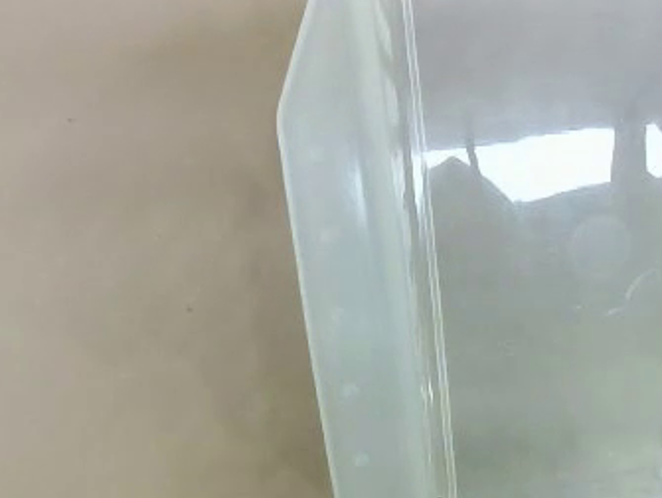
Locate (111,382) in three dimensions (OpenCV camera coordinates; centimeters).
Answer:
(-5.6, 3.3, 17.4)

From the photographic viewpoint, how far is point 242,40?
155mm

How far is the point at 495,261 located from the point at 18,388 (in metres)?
0.126

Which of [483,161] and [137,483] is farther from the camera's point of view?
[137,483]

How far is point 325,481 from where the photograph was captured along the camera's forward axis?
17.6cm

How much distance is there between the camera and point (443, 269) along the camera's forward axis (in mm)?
162

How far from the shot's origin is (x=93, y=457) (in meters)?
0.179

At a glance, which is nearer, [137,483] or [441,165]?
[441,165]

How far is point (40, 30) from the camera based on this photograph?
157 mm

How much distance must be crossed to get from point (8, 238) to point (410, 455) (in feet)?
0.403

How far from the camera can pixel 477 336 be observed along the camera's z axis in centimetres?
16.5

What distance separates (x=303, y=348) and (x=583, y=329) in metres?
0.068

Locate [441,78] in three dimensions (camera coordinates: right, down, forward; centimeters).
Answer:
(2.4, -3.8, 15.3)

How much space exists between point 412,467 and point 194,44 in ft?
0.352

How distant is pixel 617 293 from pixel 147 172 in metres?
0.114

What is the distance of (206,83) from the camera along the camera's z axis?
0.517 feet

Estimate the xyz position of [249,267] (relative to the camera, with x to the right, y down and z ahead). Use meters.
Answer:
(-0.019, 0.004, 0.165)

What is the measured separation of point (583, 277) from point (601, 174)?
25 millimetres

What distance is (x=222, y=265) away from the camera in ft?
0.544

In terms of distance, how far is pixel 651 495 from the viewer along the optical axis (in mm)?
171
